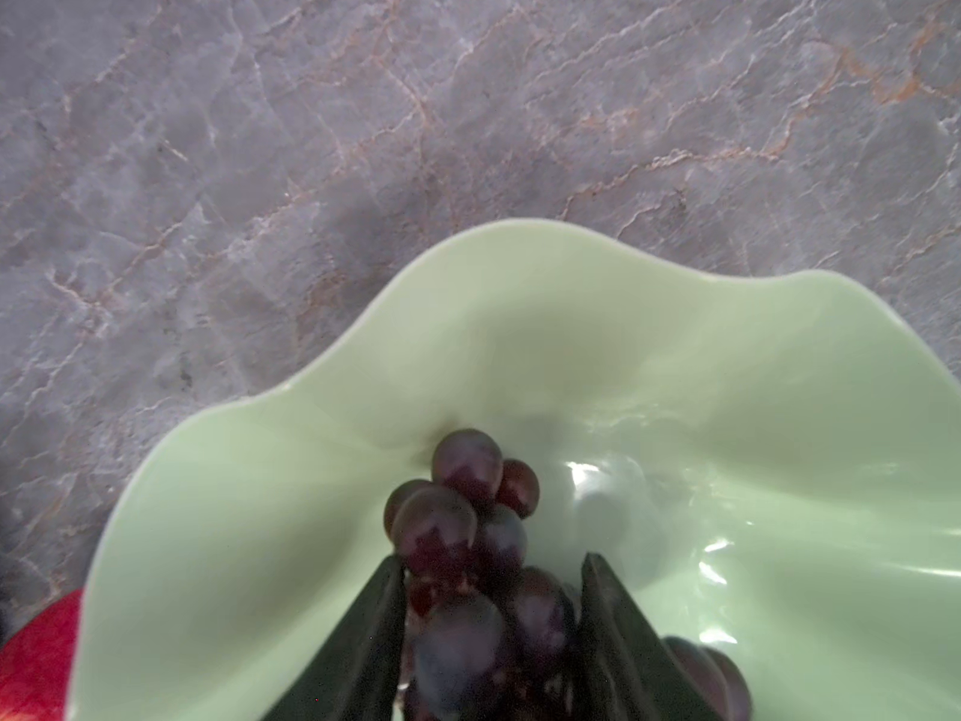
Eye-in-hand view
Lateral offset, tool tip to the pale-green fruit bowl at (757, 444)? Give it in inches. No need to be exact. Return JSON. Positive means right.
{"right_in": 3}
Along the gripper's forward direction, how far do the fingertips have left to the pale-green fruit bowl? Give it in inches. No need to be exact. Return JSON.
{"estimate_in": 1}
